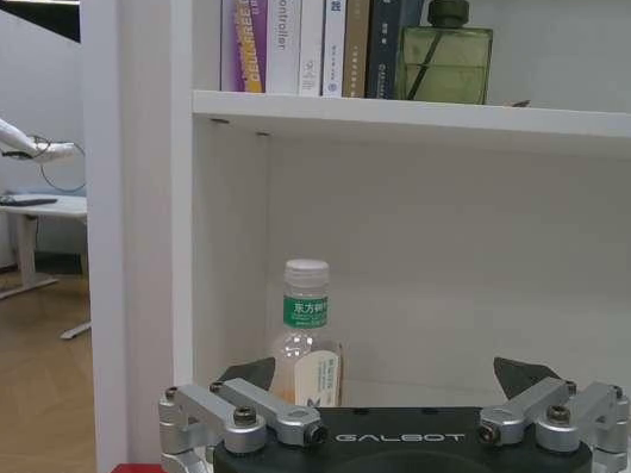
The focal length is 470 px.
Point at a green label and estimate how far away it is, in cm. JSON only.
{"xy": [302, 312], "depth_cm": 41.9}
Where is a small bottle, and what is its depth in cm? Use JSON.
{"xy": [450, 70], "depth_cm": 46.4}
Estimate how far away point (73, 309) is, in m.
3.12
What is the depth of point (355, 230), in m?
0.62
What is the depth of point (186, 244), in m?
0.40
